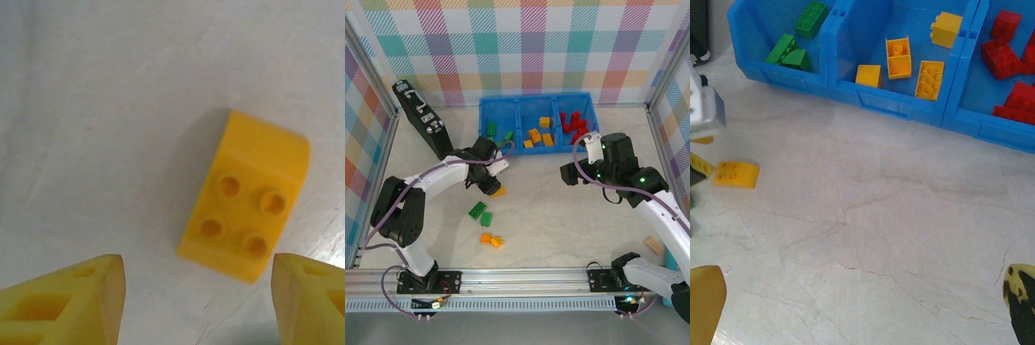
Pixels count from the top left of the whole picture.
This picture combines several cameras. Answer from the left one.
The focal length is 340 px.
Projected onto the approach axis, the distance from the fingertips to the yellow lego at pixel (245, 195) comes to 3 cm.
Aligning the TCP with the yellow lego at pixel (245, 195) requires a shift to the right.
